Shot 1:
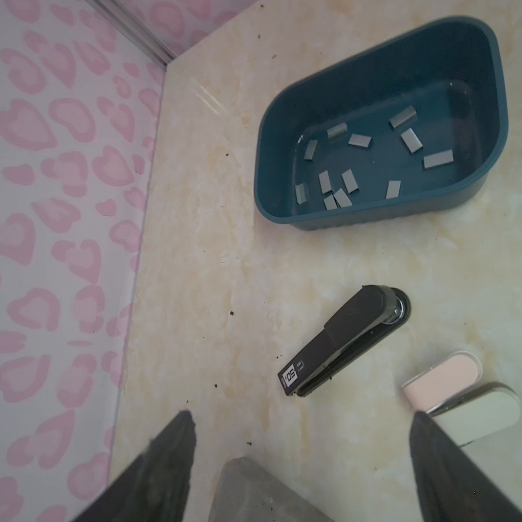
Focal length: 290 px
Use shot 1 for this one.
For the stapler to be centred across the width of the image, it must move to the left.
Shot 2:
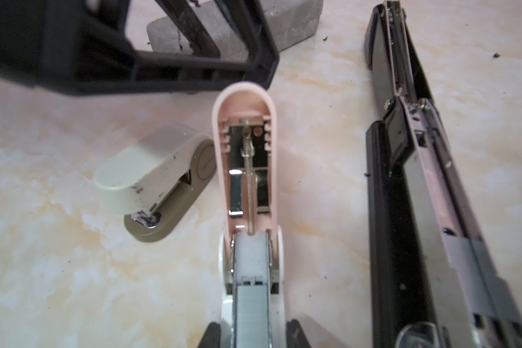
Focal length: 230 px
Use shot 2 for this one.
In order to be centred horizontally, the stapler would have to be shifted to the right.
